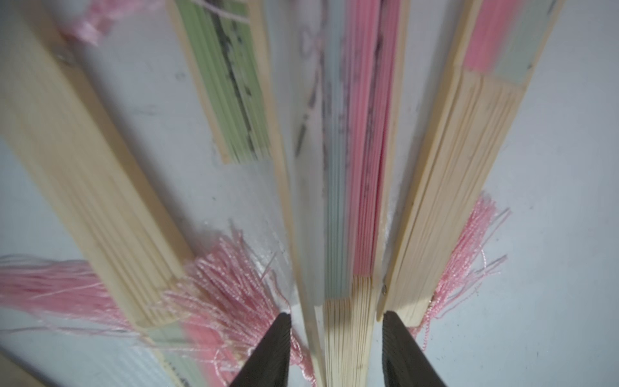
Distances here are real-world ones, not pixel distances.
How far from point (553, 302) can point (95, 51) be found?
23.4 cm

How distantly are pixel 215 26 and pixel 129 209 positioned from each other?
0.062 m

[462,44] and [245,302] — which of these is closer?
[462,44]

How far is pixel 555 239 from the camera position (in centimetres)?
11.2

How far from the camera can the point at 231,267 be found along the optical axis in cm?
9.2

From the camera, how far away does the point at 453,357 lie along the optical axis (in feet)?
0.431

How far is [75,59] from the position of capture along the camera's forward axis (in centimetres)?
6.1

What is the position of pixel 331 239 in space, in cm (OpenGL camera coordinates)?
(0.7, -1.5, -8.6)

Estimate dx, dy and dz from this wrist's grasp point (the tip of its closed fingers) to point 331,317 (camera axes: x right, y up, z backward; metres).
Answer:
(0.003, 0.000, -0.004)

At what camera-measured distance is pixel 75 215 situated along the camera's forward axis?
0.241 feet

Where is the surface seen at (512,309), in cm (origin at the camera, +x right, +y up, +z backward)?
(11.5, -6.0, -12.5)

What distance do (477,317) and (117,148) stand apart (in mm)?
183

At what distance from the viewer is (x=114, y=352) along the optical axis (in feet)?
0.322

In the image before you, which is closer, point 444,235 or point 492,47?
point 492,47

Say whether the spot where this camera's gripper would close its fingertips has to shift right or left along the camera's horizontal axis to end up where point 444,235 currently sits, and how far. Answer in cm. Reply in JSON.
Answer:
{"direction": "right", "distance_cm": 5.2}

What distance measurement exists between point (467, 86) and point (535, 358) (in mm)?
177

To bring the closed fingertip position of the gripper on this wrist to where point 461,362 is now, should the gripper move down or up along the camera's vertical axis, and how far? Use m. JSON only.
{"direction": "down", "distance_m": 0.044}

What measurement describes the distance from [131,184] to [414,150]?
0.335ft

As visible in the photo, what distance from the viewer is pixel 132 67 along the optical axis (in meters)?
0.064

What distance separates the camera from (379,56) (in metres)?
0.067

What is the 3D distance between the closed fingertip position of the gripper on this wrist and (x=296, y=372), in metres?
0.044

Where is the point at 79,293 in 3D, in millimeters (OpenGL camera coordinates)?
(-93, -35, -86)

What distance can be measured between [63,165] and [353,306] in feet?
0.378

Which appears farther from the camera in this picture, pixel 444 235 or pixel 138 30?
pixel 444 235

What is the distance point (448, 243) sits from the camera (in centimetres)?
9.6
